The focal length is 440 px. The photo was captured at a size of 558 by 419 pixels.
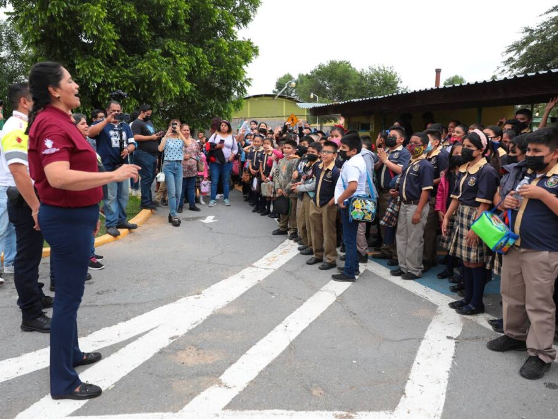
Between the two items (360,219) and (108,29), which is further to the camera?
(108,29)

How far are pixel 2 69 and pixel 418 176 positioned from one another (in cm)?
2603

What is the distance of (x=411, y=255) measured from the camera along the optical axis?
585cm

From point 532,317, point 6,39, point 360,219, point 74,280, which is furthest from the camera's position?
point 6,39

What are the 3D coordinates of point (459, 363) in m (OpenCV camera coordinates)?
(1.51, 1.29, 3.74)

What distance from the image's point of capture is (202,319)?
14.7 feet

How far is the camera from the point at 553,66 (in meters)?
20.1

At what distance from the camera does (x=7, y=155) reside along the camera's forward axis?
386cm

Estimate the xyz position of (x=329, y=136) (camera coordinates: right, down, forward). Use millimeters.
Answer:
(903, -1306, 7949)

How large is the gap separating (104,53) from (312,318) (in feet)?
42.6

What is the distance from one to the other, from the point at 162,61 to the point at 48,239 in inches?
543

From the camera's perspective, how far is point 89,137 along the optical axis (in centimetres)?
719

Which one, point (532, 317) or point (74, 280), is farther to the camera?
point (532, 317)

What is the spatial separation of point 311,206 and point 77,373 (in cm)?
389

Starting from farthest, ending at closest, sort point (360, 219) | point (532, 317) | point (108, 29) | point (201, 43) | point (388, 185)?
point (201, 43) → point (108, 29) → point (388, 185) → point (360, 219) → point (532, 317)

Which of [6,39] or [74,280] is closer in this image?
[74,280]

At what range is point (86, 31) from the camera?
13.4 m

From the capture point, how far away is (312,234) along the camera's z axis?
21.5 ft

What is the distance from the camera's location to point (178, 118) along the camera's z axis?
18941 millimetres

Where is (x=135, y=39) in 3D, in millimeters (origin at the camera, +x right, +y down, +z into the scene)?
(-5195, -6141, 15804)

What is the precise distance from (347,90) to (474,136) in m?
67.5

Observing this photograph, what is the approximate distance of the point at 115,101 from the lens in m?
6.94

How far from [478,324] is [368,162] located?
9.35 ft
